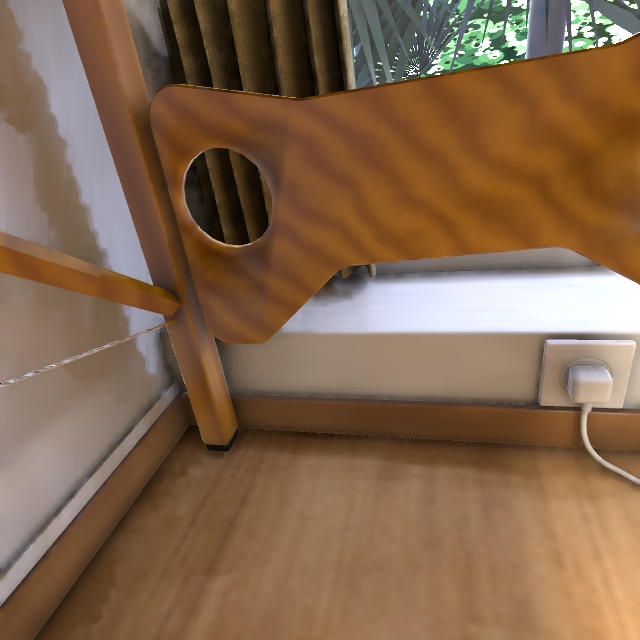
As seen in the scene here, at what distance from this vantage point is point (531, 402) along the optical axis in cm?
51.6

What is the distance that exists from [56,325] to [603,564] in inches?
22.08

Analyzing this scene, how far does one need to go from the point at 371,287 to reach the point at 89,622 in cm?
49.5

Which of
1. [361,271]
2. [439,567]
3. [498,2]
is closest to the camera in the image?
[439,567]

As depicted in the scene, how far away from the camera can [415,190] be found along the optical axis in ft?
1.29

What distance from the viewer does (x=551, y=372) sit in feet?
1.58

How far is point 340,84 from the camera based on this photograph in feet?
1.85

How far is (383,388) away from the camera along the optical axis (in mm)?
555

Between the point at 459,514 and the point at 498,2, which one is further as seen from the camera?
the point at 498,2

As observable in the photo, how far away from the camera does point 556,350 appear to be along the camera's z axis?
469 millimetres

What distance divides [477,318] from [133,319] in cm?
41.9

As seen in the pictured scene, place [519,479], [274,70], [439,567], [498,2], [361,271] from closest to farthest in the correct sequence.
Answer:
[439,567]
[519,479]
[274,70]
[361,271]
[498,2]

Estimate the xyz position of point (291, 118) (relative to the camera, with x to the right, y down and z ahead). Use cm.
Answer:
(-2.5, -17.7, 38.8)

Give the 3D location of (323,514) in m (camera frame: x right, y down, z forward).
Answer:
(0.004, 0.212, 0.482)

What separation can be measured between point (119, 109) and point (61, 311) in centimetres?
20.5

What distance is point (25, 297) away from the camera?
40.9 centimetres

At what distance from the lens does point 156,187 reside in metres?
0.44

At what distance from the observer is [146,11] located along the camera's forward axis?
0.58 m

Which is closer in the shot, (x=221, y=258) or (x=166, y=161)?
(x=166, y=161)

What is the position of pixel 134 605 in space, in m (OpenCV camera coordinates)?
(-0.175, 0.270, 0.418)

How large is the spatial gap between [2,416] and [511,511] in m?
0.49

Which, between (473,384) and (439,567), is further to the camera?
(473,384)

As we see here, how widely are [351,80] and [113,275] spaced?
0.35 metres
